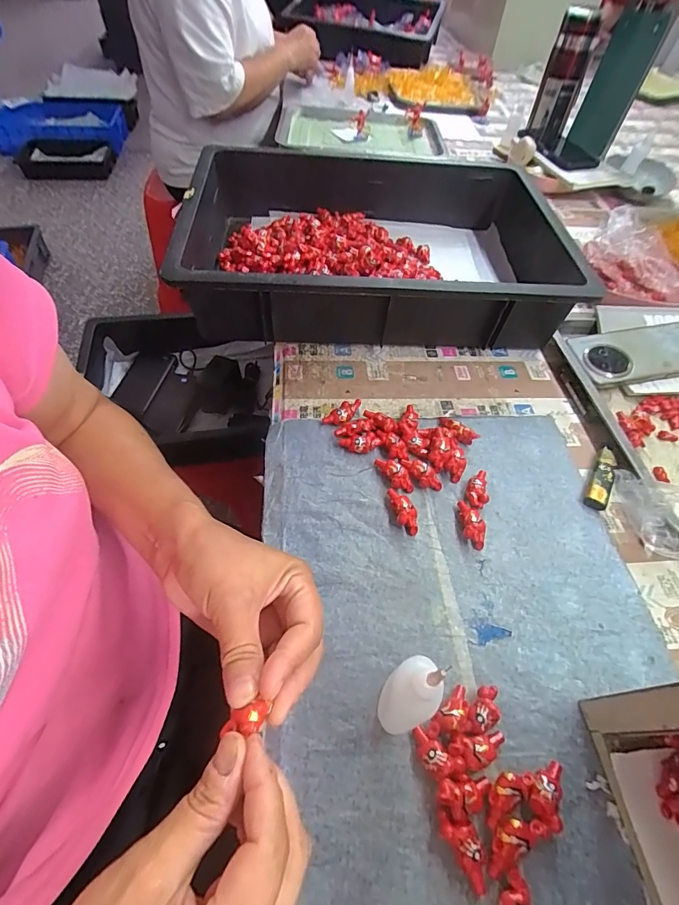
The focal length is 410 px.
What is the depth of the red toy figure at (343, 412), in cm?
42.0
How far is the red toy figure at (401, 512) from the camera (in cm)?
36.0
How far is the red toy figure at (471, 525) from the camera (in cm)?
35.7
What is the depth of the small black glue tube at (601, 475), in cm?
39.6
